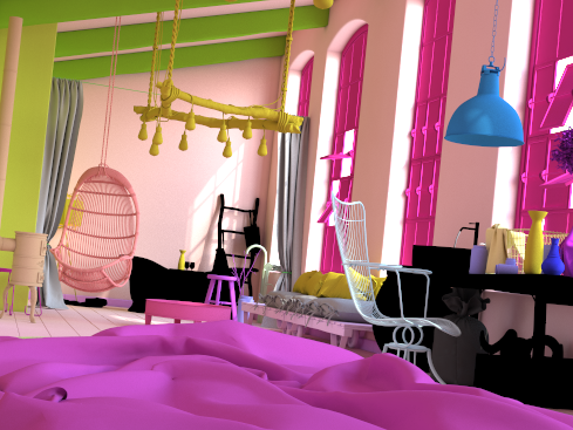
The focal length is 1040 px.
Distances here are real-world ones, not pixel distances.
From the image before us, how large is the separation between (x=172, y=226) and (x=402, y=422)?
1282cm

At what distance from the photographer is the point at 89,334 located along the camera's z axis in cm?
876

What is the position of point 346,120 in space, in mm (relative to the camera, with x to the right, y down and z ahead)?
(722, -1150, 12677)

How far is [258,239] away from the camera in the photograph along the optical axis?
14810 millimetres

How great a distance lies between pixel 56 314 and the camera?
11.2 metres

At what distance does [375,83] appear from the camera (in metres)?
11.1

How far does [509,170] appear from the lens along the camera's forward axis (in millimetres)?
8240

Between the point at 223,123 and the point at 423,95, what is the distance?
2014 mm

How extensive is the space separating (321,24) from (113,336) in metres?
10.8

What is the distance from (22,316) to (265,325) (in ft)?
11.9

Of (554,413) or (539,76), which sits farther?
(539,76)

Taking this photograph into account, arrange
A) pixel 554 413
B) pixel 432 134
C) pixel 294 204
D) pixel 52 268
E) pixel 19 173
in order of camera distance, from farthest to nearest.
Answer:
pixel 294 204
pixel 52 268
pixel 19 173
pixel 432 134
pixel 554 413

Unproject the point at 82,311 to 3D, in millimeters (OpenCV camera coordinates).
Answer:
(-2455, 1157, 12410)

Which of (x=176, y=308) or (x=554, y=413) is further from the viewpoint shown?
(x=176, y=308)

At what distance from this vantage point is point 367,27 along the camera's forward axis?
1225 centimetres

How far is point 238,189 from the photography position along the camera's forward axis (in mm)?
14995

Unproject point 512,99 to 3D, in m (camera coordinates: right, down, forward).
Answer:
(1.78, -0.91, 8.26)

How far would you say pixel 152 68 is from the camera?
11073 millimetres

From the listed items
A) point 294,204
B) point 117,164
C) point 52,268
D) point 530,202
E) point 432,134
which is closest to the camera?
point 530,202

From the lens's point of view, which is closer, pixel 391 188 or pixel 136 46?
pixel 391 188

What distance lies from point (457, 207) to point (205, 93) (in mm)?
6845

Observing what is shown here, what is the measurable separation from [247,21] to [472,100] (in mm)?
6329

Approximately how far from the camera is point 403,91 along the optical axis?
10519 millimetres
